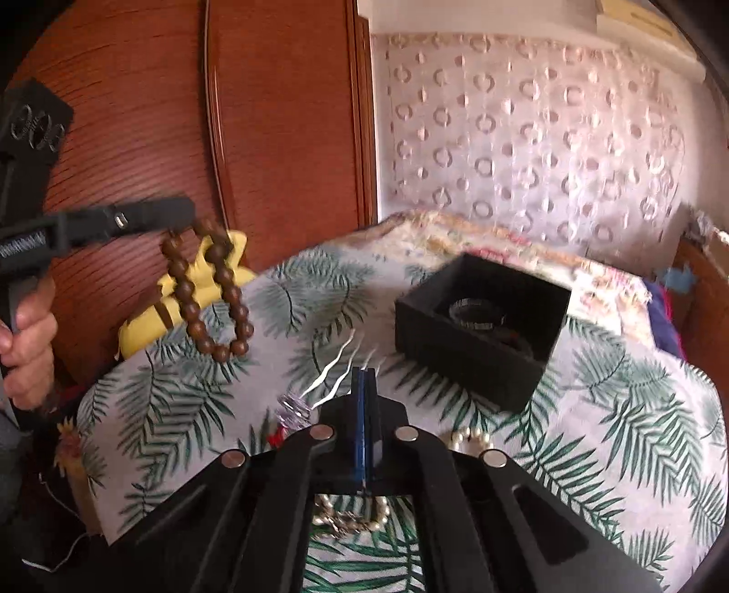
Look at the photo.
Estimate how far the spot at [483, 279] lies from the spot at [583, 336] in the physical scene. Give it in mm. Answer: My estimate is 140 mm.
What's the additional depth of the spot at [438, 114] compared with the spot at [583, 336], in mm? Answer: Something like 1414 mm.
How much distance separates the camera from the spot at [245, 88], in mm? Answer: 647 mm, roughly.
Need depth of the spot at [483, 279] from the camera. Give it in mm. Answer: That's 285 mm.
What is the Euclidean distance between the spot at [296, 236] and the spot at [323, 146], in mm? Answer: I get 402 mm.
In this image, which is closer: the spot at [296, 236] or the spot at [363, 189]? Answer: The spot at [296, 236] is in front.
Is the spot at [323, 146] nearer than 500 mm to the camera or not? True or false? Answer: False
